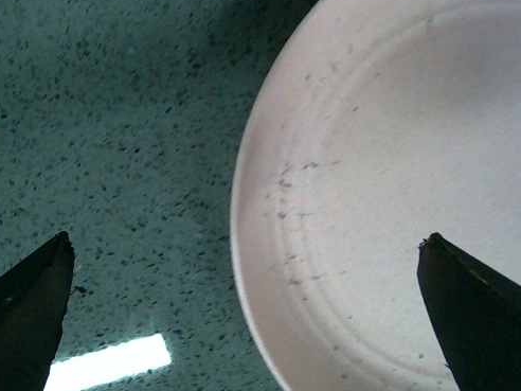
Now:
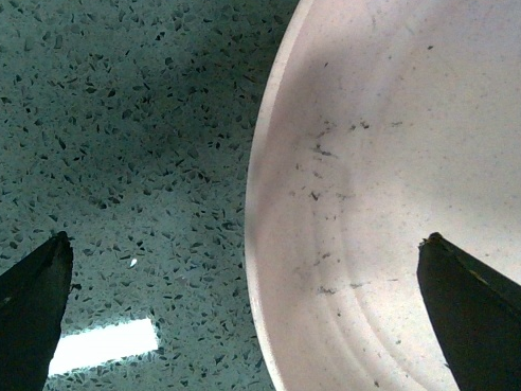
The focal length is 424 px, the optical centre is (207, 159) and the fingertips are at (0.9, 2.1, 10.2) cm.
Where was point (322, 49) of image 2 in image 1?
[279, 118]
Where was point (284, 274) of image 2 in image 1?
[263, 271]
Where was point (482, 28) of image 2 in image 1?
[389, 94]
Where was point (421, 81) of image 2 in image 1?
[351, 131]
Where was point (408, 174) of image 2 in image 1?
[346, 197]
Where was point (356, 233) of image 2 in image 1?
[313, 240]
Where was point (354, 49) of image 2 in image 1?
[301, 114]
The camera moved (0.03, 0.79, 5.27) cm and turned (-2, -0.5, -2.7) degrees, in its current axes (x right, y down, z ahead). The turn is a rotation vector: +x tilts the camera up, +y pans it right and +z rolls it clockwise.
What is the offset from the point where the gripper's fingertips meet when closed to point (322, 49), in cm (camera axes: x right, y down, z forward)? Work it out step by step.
Match in image 1: (279, 118)
Lens distortion: small
With the camera's turn undone = (279, 118) rotated by (2, 0.5, 2.7) degrees = (285, 106)
Parallax in y = 106 - 49 = 57 px
Pixels from centre = 106 - 159 = -53 px
Depth = (focal length × move down - pixels from centre × move ahead) / parallax = (424 × 0.79 - (-53) × 5.27) / 57 = (334.96 - (-279.31)) / 57 = 614.27 / 57 = 10.8 cm
Right of the camera = (x - centre x) × depth / focal length = (322 - 207) × 10.8 / 424 = 2.9 cm
Down from the camera = (y - centre y) × depth / focal length = (49 - 159) × 10.8 / 424 = -2.8 cm
Offset = (right, down, depth) - fingertips = (2.9, -2.8, 10.8) - (0.9, 2.1, 10.2) = (2.0, -4.9, 0.6) cm
Would closing now pinch that exact spot? no
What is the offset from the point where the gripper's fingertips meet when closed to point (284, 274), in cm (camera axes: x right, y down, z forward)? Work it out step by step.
Match in image 1: (263, 271)
Lens distortion: small
With the camera's turn undone = (263, 271) rotated by (2, 0.5, 2.7) degrees = (261, 258)
Parallax in x = 261 - 284 = -23 px
Pixels from centre = 261 - 207 = 54 px
Depth = (focal length × move right - pixels from centre × move ahead) / parallax = (424 × 0.03 - 54 × 5.27) / (-23) = (12.72 - 284.58) / (-23) = -271.86 / (-23) = 11.8 cm
Right of the camera = (x - centre x) × depth / focal length = (284 - 207) × 11.8 / 424 = 2.1 cm
Down from the camera = (y - centre y) × depth / focal length = (274 - 159) × 11.8 / 424 = 3.2 cm
Offset = (right, down, depth) - fingertips = (2.1, 3.2, 11.8) - (0.9, 2.1, 10.2) = (1.2, 1.1, 1.6) cm
Would closing now pinch that exact spot? maybe
